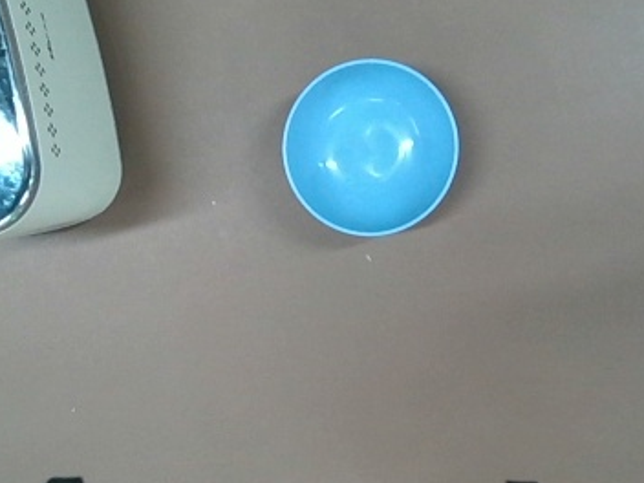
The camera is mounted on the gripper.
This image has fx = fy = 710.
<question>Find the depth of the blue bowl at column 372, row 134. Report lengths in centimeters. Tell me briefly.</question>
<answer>Looks like 57.6 centimetres.</answer>
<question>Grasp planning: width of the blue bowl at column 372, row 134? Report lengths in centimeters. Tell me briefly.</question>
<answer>Just about 13.6 centimetres.</answer>
